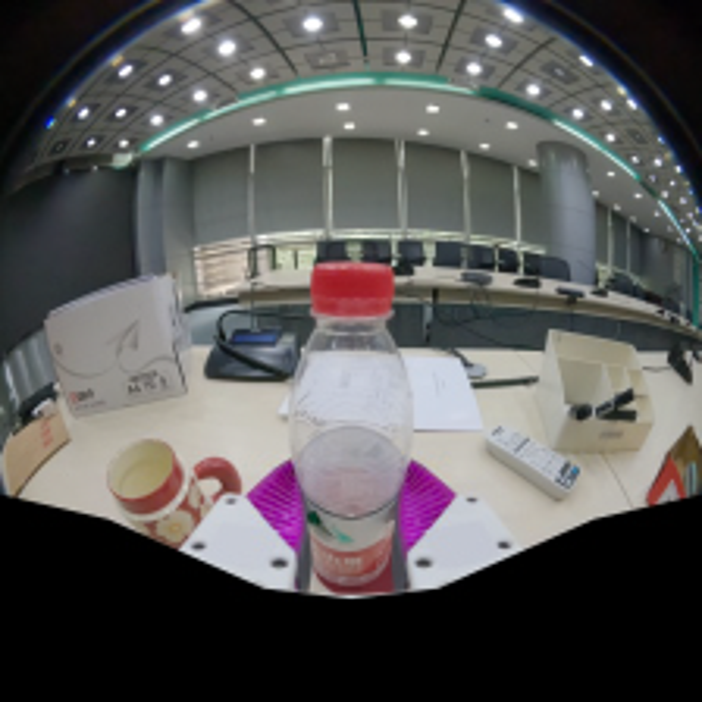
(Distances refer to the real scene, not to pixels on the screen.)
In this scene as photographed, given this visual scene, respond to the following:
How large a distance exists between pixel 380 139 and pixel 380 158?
42.1cm

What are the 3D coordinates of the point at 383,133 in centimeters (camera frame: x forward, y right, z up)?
(362.1, 54.4, 377.3)

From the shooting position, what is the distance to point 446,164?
13.560 feet

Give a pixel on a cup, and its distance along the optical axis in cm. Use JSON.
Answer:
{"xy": [148, 484], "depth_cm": 14.6}

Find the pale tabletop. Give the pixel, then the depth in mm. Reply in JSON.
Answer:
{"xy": [459, 465], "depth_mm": 285}

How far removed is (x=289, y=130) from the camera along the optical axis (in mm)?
3289

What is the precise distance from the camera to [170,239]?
136.59 inches

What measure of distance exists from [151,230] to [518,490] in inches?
196.08

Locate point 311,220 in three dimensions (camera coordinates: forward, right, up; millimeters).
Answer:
(4426, -721, 2268)

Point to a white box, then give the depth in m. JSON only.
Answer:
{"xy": [120, 340], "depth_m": 0.339}

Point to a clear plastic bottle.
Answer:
(352, 440)

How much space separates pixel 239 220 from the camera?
13.869ft

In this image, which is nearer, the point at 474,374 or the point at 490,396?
the point at 490,396

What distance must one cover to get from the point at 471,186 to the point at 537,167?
184.2 cm

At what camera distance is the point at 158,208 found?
3069 mm

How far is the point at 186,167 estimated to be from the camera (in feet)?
11.07

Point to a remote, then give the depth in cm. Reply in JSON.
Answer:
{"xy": [531, 462], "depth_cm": 24.1}

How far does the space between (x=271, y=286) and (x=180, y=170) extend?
4083mm

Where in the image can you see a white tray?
(597, 390)

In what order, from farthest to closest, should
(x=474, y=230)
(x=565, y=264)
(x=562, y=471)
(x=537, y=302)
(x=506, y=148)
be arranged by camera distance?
(x=474, y=230) → (x=506, y=148) → (x=565, y=264) → (x=537, y=302) → (x=562, y=471)

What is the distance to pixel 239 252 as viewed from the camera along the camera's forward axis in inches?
174.80

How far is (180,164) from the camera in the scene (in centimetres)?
316.4

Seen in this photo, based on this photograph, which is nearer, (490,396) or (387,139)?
(490,396)
